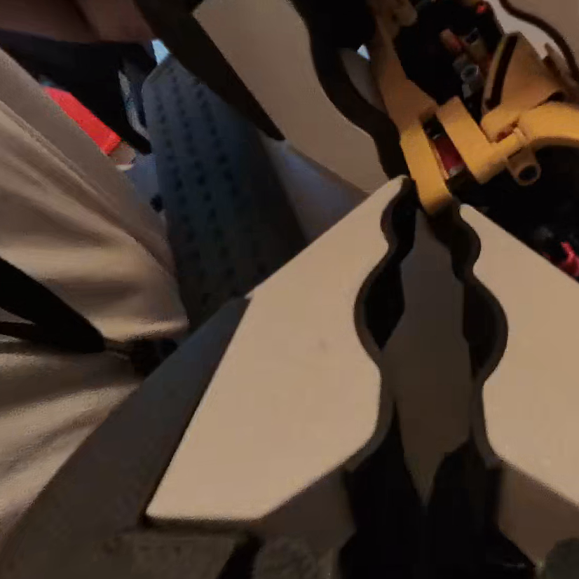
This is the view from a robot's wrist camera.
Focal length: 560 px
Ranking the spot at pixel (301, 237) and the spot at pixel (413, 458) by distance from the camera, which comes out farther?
the spot at pixel (301, 237)

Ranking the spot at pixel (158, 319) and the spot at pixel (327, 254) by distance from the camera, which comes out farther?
the spot at pixel (158, 319)

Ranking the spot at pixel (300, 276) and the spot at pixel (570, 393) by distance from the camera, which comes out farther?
the spot at pixel (300, 276)

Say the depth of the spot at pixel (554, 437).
about 67 mm

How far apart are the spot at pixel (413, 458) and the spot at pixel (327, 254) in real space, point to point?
about 181 mm

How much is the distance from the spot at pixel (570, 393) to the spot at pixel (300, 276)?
about 52 mm

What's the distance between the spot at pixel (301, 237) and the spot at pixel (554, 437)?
about 312 mm

